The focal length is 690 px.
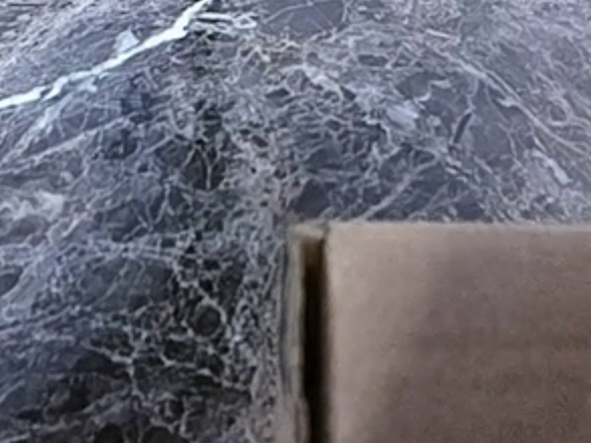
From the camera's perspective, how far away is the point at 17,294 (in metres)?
0.157

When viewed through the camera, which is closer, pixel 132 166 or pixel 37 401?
pixel 37 401

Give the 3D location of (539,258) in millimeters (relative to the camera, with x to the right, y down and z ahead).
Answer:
(23, 3, 62)

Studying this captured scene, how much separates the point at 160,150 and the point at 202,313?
0.185 feet

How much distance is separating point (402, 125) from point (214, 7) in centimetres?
8.7

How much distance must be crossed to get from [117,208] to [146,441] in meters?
0.066

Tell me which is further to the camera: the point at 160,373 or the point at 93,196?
the point at 93,196

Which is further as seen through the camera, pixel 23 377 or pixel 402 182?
pixel 402 182

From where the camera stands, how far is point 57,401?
141 millimetres

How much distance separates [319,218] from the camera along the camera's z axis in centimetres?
18.2

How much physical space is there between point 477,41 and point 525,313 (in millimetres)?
208

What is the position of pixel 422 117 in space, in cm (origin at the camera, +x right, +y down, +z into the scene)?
(4.0, -3.3, 21.4)

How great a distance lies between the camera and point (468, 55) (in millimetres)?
240

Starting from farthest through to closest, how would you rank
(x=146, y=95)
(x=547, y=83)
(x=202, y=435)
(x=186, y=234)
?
(x=547, y=83) → (x=146, y=95) → (x=186, y=234) → (x=202, y=435)

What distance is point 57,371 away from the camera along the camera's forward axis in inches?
5.74

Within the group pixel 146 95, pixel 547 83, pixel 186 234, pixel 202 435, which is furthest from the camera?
pixel 547 83

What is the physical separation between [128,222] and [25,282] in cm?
3.1

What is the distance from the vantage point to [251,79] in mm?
218

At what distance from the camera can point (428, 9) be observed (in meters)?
0.258

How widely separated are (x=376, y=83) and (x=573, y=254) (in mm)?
167

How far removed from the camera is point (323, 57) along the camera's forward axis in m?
0.229

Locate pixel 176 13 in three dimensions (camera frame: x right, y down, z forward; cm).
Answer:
(-4.2, -7.6, 24.0)

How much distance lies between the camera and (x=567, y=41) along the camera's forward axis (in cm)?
25.5
